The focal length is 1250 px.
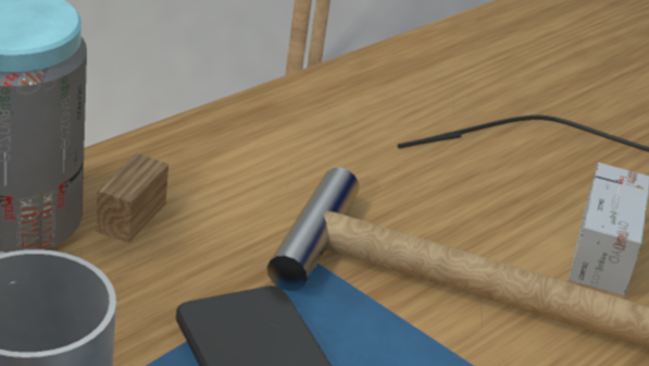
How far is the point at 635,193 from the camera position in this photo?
85.2cm

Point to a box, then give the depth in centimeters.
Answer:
[611, 229], 81.3 centimeters

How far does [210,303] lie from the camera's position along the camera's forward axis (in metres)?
0.760

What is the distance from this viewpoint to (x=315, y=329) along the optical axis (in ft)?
2.510

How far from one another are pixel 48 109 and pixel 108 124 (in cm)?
157.5

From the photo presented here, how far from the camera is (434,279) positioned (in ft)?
2.642

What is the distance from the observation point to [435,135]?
961 mm

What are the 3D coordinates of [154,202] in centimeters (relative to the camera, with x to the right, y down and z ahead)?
(-11.1, 1.2, 83.1)

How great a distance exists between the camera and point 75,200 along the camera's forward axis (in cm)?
79.2

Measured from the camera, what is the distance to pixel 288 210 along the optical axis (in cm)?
86.3

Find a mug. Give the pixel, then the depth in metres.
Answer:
(28, 321), 0.648 metres

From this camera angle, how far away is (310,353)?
735mm

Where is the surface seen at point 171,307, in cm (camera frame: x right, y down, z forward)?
(-9.3, 7.5, 76.6)

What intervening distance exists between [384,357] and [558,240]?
189mm
